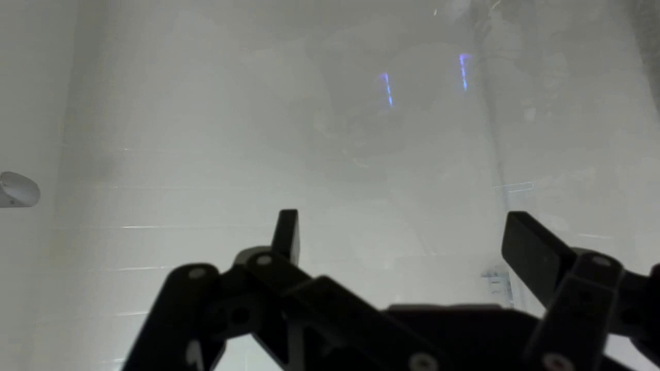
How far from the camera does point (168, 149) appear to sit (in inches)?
39.97

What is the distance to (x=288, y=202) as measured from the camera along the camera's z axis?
1.055m

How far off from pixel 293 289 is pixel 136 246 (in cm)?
101.4

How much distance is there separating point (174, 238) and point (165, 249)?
0.116 ft

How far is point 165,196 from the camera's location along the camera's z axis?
1002mm

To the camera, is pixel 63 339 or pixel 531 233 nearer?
pixel 531 233

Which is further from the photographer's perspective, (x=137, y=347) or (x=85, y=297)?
(x=85, y=297)

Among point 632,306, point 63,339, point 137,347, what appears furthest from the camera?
point 63,339

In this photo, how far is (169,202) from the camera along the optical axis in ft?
3.288

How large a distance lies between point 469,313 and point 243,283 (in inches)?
2.48

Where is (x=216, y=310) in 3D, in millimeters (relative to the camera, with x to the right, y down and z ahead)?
(-33, 36, 109)

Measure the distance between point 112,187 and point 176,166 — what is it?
0.164m

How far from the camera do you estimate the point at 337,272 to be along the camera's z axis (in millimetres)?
1073

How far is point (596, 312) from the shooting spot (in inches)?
3.41

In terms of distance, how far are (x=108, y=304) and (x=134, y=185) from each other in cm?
30.3

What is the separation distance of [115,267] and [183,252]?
164mm

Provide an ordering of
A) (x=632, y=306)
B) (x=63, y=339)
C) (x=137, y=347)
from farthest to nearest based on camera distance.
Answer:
(x=63, y=339), (x=632, y=306), (x=137, y=347)

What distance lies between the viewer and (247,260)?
11.4 cm

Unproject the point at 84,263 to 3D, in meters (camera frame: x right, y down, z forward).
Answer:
(-0.616, 0.190, 0.941)

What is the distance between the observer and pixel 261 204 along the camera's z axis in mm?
1045

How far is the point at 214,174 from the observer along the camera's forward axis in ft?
3.377

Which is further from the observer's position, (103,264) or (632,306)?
(103,264)

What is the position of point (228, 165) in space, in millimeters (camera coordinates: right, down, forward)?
(-285, -60, 1036)
